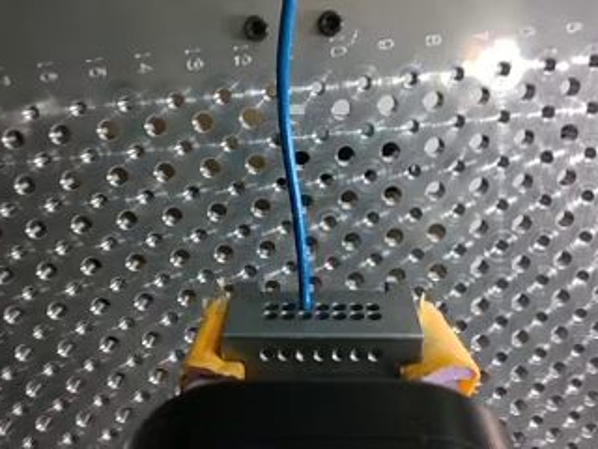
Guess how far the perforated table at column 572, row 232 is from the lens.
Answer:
Approximately 264 mm.
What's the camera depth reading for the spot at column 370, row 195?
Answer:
Approximately 256 mm.
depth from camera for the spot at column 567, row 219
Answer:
Approximately 266 mm.
